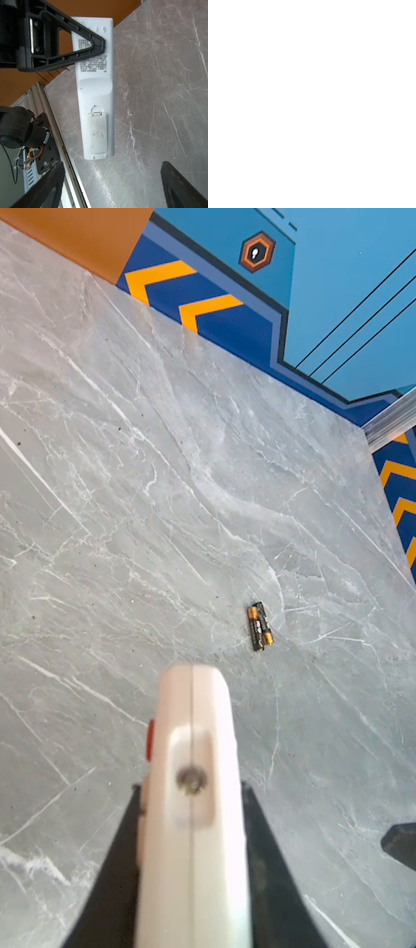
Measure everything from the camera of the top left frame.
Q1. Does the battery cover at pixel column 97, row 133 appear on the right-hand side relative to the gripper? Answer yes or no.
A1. No

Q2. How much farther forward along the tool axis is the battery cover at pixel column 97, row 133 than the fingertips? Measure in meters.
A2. 0.065 m forward.

